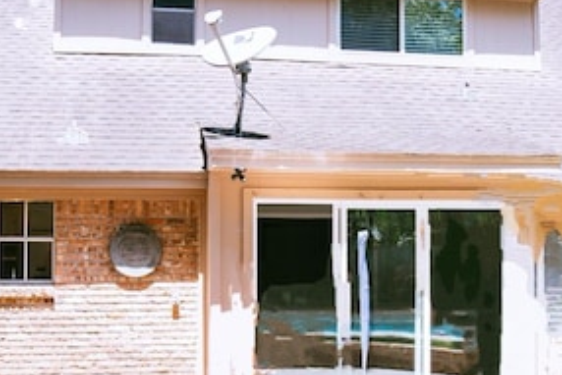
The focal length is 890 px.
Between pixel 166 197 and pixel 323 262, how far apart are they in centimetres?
207

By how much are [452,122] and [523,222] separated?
6.82ft

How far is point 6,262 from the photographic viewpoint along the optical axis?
1076 cm

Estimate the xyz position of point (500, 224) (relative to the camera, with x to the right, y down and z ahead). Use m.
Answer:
(2.68, 0.46, 10.82)

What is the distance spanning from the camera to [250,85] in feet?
41.0

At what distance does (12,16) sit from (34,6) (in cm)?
45

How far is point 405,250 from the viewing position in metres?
10.7

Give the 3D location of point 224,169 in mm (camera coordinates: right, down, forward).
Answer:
(-638, -196, 10199)

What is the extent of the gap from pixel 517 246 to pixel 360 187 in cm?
205

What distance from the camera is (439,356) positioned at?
10837mm

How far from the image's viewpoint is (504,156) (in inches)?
407

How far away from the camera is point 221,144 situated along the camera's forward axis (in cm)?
989

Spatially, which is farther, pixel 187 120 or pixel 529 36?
pixel 529 36

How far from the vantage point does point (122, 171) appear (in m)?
10.4

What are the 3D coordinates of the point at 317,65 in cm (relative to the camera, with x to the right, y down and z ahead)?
(54, -178, 1321)

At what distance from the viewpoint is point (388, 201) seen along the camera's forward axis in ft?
34.9

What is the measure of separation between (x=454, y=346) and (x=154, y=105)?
5.01 m

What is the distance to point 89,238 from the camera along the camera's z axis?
10741mm

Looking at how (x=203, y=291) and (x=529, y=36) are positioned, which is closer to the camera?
(x=203, y=291)

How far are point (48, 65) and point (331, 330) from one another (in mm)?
5506

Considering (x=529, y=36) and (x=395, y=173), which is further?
(x=529, y=36)
